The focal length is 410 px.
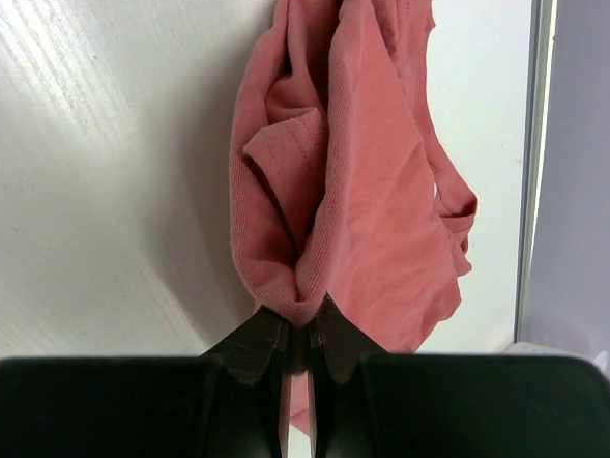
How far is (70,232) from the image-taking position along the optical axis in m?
0.182

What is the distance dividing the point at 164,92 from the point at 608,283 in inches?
21.48

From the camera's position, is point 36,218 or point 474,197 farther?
point 474,197

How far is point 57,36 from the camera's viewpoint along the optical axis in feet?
0.509

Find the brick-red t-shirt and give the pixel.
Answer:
(355,162)

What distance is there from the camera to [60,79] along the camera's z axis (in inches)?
6.31

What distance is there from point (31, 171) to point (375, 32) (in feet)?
0.560

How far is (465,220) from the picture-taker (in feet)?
1.243

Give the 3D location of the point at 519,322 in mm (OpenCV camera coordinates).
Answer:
(319, 140, 607)

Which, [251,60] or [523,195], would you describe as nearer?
[251,60]

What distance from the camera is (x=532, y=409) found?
30 millimetres

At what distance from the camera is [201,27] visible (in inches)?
7.39

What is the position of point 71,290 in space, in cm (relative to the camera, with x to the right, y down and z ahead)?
(-11.1, 2.9, 19.1)

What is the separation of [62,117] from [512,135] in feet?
1.281

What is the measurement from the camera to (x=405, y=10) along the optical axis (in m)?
0.239

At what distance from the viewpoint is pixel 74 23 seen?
0.157 meters

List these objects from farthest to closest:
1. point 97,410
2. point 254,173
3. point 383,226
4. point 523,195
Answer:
point 523,195
point 383,226
point 254,173
point 97,410

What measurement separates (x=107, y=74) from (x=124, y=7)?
2.8cm
